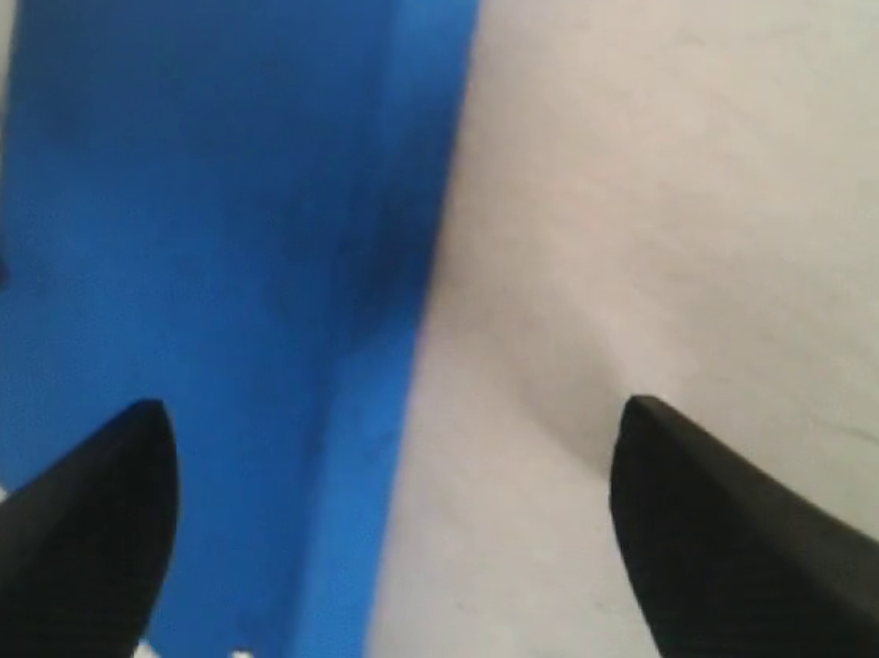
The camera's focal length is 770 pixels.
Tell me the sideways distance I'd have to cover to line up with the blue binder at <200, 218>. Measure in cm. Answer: left by 4.4
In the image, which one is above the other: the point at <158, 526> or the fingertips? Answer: the fingertips
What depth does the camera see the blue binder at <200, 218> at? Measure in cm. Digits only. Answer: 17.6
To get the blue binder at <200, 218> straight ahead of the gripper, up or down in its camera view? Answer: up
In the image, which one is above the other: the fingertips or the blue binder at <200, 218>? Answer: the blue binder at <200, 218>
